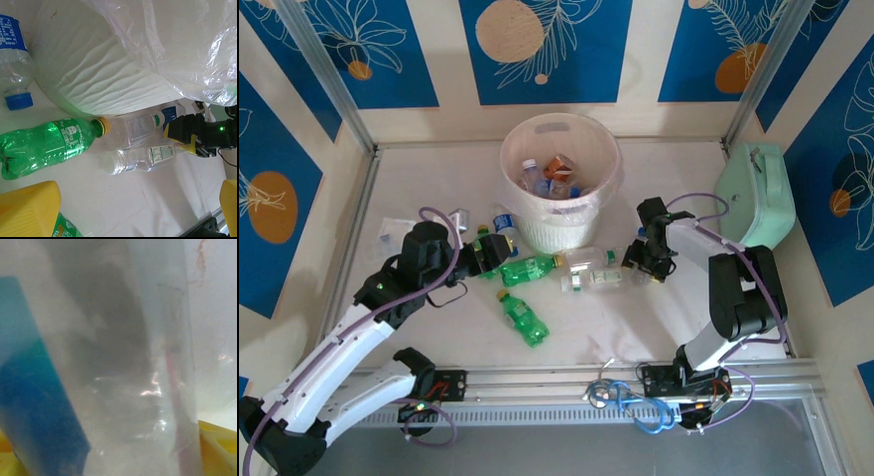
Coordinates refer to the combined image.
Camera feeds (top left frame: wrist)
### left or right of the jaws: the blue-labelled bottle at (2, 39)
left

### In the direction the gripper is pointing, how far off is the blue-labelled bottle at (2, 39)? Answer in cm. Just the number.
17.7

